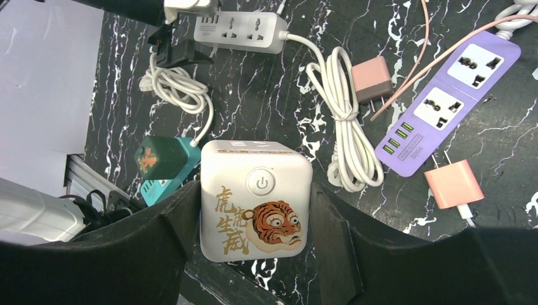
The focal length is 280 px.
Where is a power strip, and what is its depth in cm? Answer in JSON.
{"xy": [481, 60], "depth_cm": 26.4}
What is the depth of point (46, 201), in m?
0.412
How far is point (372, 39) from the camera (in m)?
0.343
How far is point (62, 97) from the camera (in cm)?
69.8
